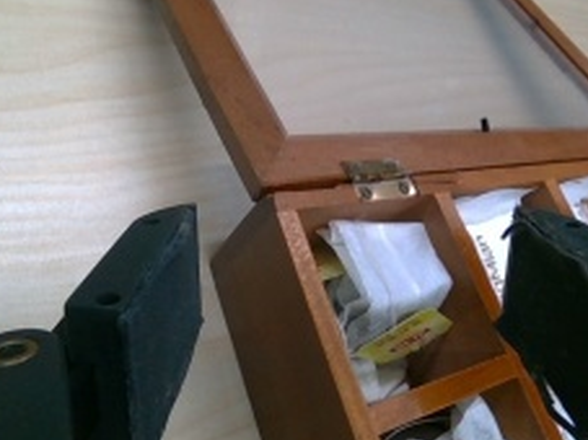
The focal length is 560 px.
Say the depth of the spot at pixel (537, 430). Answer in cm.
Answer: From the viewpoint of this photo, the spot at pixel (537, 430) is 16.1cm away.
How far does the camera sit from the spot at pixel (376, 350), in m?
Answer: From the lens, the spot at pixel (376, 350) is about 0.174m away.
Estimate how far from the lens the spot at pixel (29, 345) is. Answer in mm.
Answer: In this image, the depth of the spot at pixel (29, 345) is roughly 67mm.
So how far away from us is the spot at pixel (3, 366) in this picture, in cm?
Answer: From where the picture was taken, the spot at pixel (3, 366) is about 6.4cm away.
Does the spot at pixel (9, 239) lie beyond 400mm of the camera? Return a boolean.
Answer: false
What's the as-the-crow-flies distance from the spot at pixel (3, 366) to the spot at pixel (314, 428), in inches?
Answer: The spot at pixel (314, 428) lies at a distance from the spot at pixel (3, 366) of about 3.9in.
